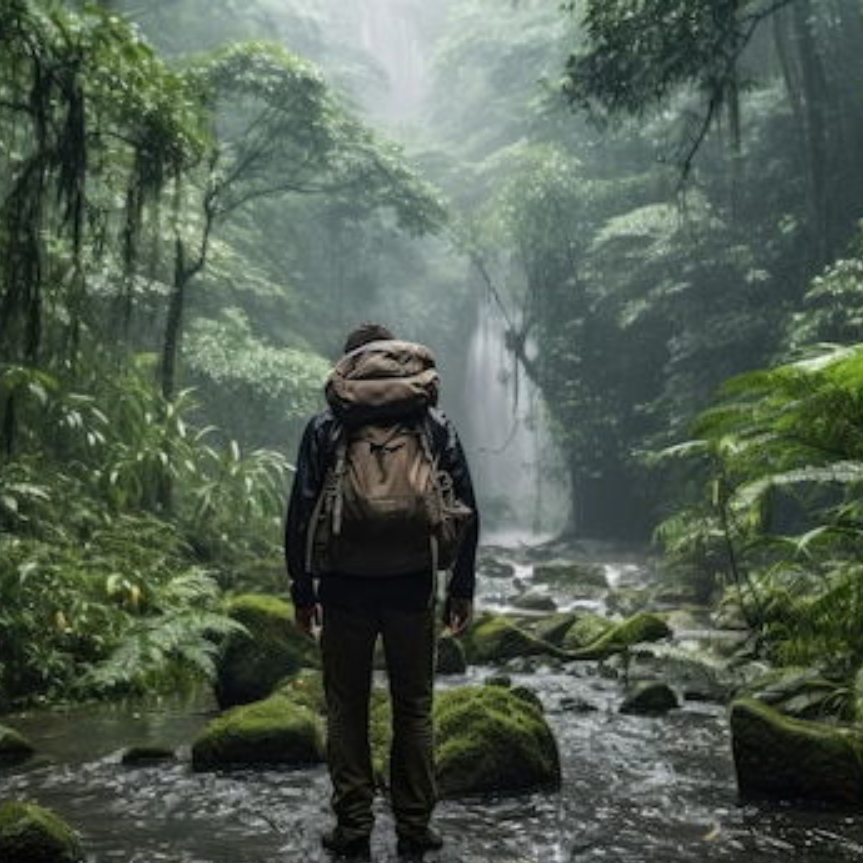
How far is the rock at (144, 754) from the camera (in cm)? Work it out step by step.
Edge pixels: (120, 756), (175, 753)
Real size ≈ 30.3 cm
Apparent size = √((175 - 120)² + (756 - 753)²) = 55 px
Focal length ≈ 910 px
Distance = focal length × real size / apparent size = 910 × 30.3 / 55 = 501.3 cm
